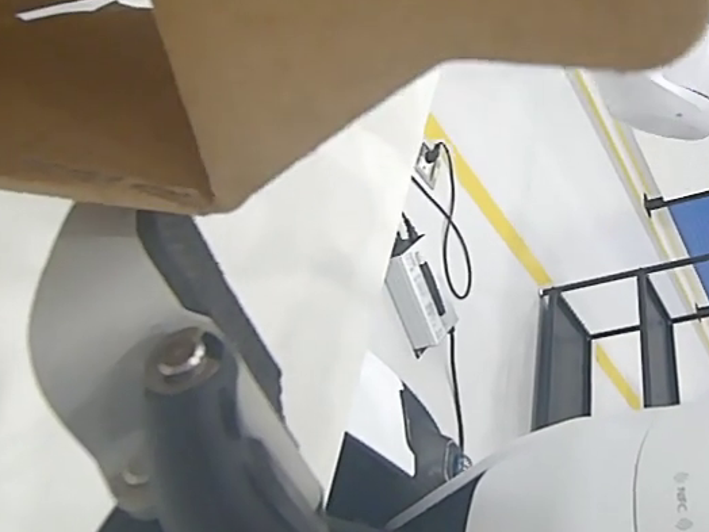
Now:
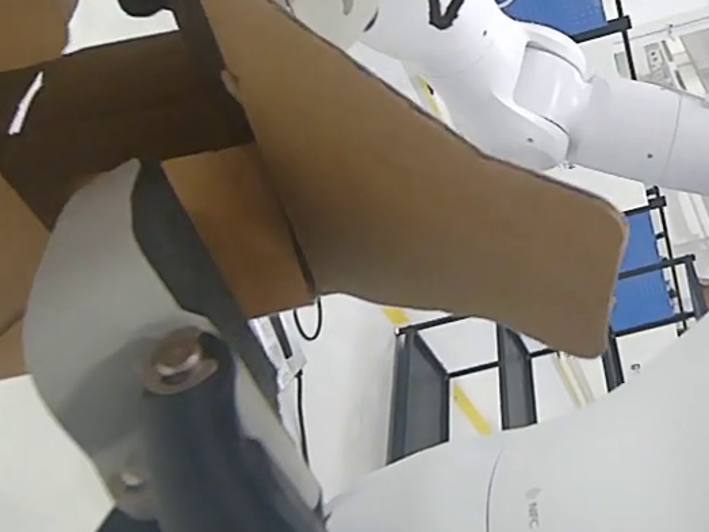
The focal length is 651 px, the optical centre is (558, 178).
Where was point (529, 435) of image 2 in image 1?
[672, 415]
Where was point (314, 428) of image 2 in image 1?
[467, 384]
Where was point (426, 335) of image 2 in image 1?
[570, 296]
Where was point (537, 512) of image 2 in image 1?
[683, 496]
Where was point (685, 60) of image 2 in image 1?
out of view
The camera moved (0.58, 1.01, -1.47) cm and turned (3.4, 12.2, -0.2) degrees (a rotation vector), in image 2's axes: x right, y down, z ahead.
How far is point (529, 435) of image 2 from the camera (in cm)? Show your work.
In image 1: (672, 415)
Lens distortion: small
Corrected for the turn = (672, 415) rotated by (-3.4, -12.2, 0.2) degrees = (532, 456)
Disparity in y = 456 − 435 = 21 px
Pixels from centre = 456 − 178 = 278 px
Depth = (focal length × move down − pixels from centre × move ahead) ÷ disparity = (651 × 1.01 − 278 × (-1.47)) ÷ 21 = (657.51 − (-408.66)) ÷ 21 = 1066.17 ÷ 21 = 50.8 cm
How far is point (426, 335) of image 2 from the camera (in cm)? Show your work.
In image 1: (570, 296)
Lens distortion: small
Corrected for the turn = (570, 296) rotated by (-3.4, -12.2, 0.2) degrees = (428, 339)
Disparity in y = 339 − 335 = 4 px, too small to triangulate
Depth by eye ≈ 243.3 cm
